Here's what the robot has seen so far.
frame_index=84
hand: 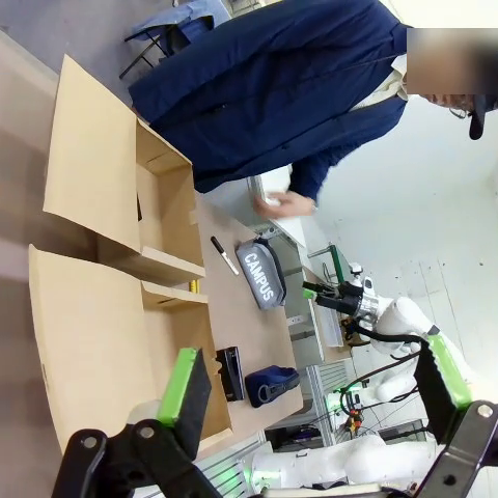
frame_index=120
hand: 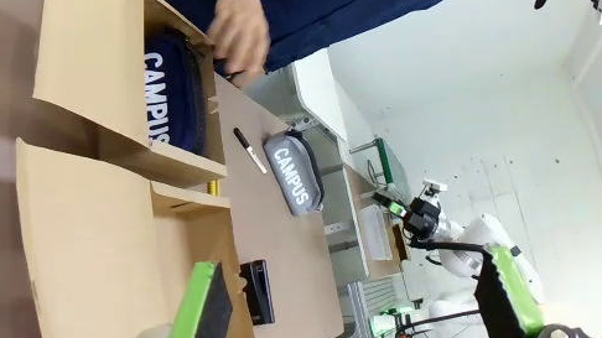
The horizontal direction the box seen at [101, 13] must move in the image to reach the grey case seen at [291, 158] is right.
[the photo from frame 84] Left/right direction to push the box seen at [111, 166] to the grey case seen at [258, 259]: right.
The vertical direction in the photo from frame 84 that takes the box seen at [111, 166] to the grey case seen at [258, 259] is down.
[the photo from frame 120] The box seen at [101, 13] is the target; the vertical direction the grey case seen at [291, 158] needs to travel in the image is up.
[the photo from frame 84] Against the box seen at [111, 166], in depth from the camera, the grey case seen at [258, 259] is farther.
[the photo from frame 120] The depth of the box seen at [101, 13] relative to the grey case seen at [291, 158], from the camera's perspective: closer.
